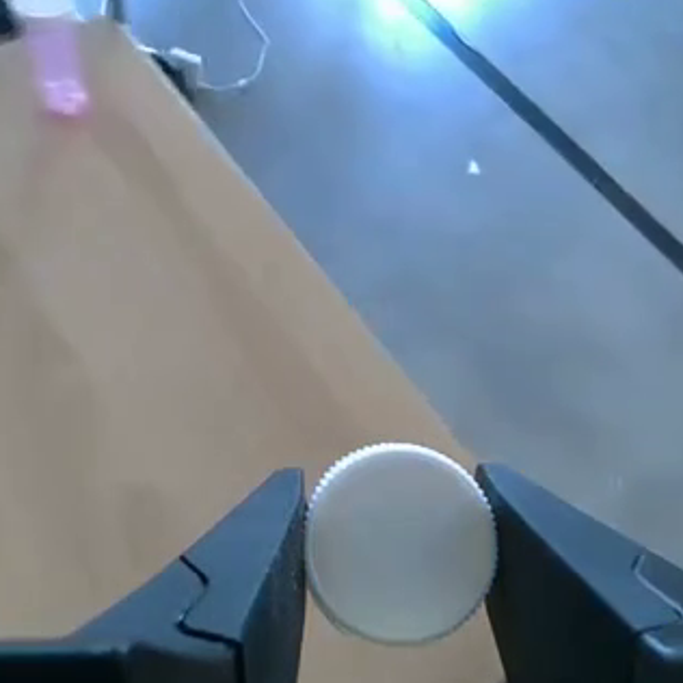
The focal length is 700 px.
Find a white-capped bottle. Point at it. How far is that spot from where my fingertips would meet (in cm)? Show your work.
Where the fingertips would meet: at (400, 495), depth ≈ 10.9 cm
White-capped bottle: at (403, 545), depth ≈ 9.3 cm
Forward = object depth − fingertip depth = 9.3 − 10.9 = -1.6 cm
Right of the fingertips ≈ -0.1 cm
Down from the fingertips ≈ 0.4 cm
Straight-line distance = √(forward² + right² + down²) = √((-1.6)² + (-0.1)² + 0.4²) = 1.7 cm
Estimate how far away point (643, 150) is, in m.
1.962
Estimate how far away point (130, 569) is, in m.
0.262
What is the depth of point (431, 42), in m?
2.052
